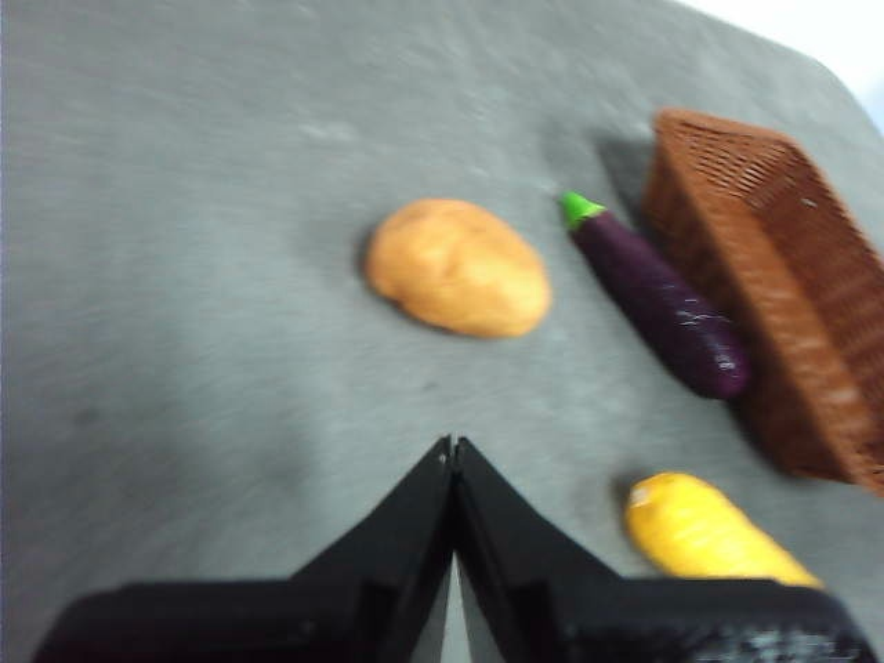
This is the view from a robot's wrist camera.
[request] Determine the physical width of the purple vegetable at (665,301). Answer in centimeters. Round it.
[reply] ~4cm.
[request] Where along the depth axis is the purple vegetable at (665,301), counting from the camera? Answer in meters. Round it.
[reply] ~0.38m.
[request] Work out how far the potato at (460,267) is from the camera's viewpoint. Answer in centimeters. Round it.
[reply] ~29cm.
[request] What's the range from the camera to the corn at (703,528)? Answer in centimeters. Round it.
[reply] ~30cm.
